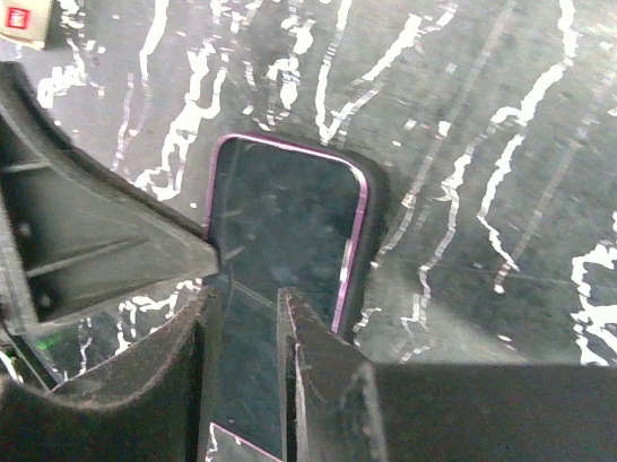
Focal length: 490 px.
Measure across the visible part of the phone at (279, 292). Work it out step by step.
Physical size ≈ 13.6 cm
Opposite edges: (252, 446), (305, 146)
Size in pixels = √((305 - 252)² + (446 - 146)²) = 305 px
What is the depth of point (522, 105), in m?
0.154
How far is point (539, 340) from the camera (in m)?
0.163
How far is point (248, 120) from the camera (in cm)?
22.5
